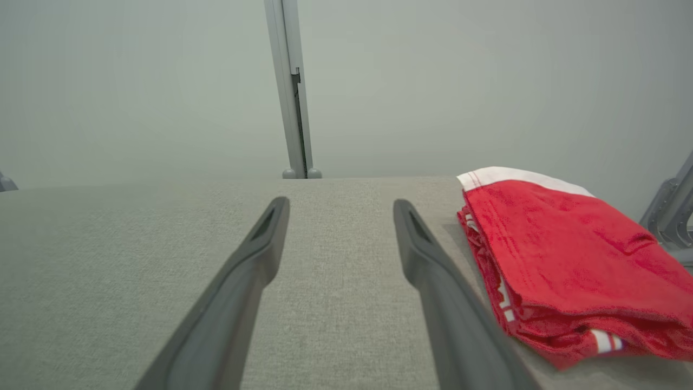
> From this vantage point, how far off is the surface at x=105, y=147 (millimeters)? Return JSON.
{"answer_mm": 724}
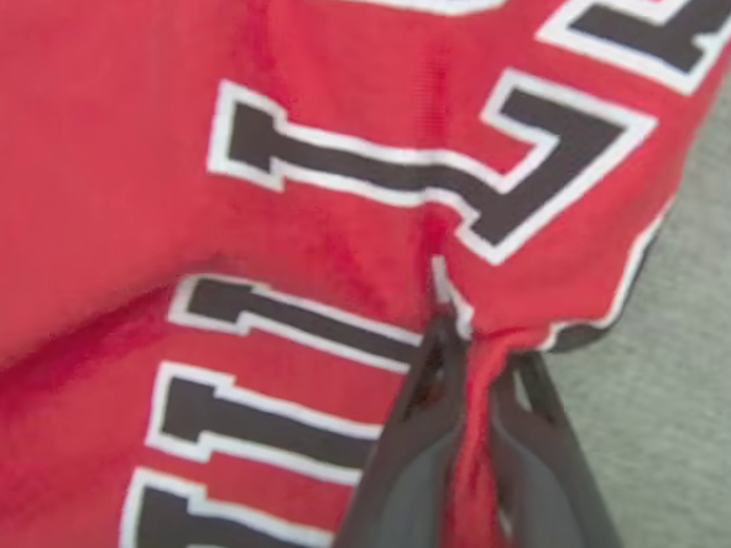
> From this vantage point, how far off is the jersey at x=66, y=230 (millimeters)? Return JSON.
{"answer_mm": 119}
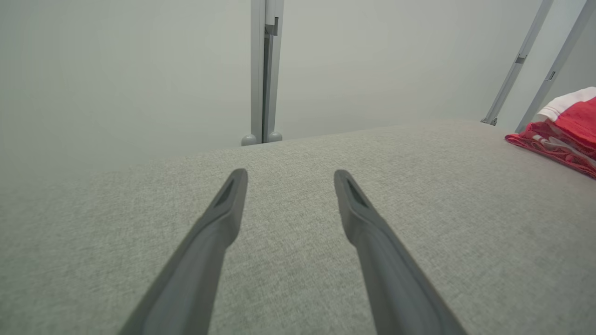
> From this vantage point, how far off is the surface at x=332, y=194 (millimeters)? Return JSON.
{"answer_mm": 193}
